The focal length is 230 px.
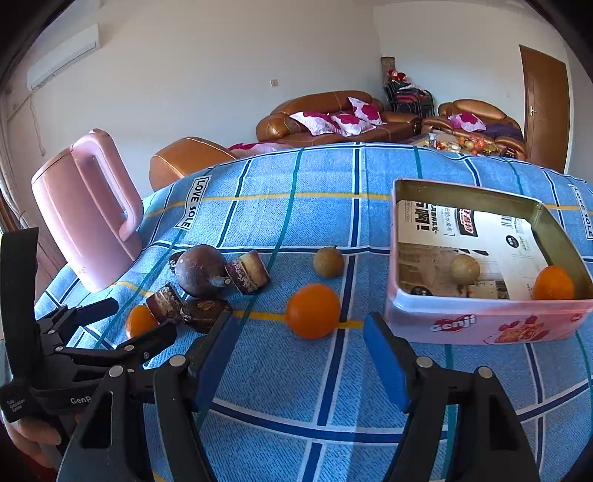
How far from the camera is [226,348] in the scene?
94 millimetres

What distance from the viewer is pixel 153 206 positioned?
36.0 cm

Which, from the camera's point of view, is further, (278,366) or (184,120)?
(184,120)

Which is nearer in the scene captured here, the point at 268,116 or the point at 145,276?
the point at 145,276

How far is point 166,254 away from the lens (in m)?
0.267

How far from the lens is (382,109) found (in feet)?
9.130

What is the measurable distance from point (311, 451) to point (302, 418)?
22 mm

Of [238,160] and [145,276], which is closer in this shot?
[145,276]

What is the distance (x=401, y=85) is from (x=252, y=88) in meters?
2.430

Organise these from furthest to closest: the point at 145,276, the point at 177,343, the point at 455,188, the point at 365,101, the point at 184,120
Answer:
the point at 365,101
the point at 184,120
the point at 145,276
the point at 455,188
the point at 177,343

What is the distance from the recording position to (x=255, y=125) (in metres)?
2.191

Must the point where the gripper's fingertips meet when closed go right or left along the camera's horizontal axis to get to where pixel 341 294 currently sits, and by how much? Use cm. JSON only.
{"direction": "right", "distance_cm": 3.3}

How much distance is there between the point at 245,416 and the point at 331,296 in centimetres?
9.8

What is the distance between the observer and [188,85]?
5.018 feet

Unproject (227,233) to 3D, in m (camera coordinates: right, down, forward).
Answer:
(-0.089, -0.028, 0.272)

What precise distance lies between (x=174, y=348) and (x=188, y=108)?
7.603ft

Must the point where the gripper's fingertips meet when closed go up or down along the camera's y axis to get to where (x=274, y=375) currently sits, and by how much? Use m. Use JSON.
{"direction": "down", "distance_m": 0.042}

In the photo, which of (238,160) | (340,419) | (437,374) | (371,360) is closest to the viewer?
(437,374)

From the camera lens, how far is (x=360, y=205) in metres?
0.251

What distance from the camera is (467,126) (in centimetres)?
201.1

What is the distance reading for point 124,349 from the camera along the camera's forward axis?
101 millimetres

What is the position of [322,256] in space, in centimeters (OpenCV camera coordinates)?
(2.0, 0.1, 18.8)

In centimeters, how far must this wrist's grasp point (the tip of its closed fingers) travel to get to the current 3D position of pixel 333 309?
2.6

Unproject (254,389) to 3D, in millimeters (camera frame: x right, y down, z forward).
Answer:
(-29, 87, 127)

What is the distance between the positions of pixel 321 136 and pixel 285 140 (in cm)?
33.7

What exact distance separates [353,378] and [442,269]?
121 mm

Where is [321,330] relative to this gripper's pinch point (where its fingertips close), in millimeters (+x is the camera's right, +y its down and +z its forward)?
(14, 13, 13)
